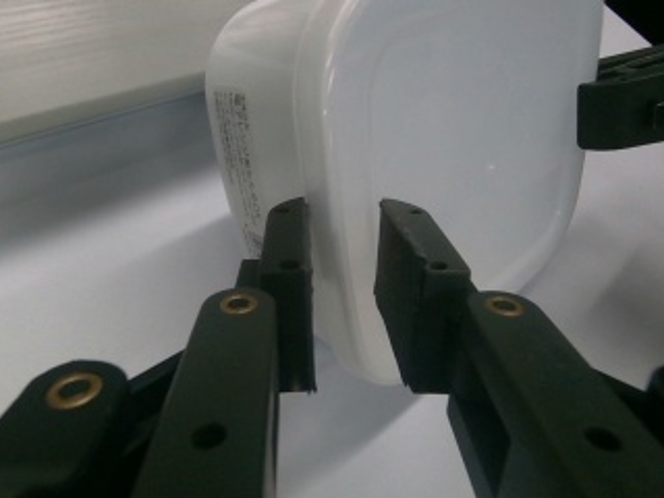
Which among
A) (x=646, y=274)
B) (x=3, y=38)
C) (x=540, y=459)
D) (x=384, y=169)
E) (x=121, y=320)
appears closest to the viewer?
(x=540, y=459)

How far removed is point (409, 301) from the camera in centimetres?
8.5

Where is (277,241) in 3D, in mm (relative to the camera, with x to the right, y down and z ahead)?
(-11, -1, 89)

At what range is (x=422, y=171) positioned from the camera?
0.135m

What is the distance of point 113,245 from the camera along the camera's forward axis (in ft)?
0.545

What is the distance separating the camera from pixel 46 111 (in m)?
0.168

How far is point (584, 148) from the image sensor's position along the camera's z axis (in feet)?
0.542

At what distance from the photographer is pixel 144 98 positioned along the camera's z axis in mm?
192

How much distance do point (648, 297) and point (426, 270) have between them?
0.784ft

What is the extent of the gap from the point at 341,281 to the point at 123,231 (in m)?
0.100

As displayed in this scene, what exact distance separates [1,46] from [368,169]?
0.167 metres

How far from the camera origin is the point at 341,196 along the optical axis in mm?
107

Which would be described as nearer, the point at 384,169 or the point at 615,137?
the point at 384,169

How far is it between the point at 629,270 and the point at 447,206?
173 millimetres

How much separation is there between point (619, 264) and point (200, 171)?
0.770ft

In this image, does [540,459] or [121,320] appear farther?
[121,320]

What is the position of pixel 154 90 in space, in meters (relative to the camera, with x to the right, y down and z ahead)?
(-0.078, -0.069, 0.193)

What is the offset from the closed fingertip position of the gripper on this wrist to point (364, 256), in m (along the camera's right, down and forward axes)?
(0.003, 0.000, 0.006)

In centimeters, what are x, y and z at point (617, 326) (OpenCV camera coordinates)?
(14.6, 4.0, 23.5)

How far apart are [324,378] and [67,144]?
5.54 inches

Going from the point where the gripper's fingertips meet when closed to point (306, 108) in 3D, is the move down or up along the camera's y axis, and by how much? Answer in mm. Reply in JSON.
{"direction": "up", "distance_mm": 33}

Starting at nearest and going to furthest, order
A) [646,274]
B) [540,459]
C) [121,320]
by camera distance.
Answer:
[540,459] → [121,320] → [646,274]

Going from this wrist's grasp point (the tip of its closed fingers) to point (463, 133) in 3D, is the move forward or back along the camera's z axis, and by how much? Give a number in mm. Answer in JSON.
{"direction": "forward", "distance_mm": 32}

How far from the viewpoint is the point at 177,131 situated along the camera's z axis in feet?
0.664

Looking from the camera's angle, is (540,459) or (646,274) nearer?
(540,459)

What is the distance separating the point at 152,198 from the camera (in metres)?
0.182

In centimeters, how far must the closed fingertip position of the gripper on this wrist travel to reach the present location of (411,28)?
5.9
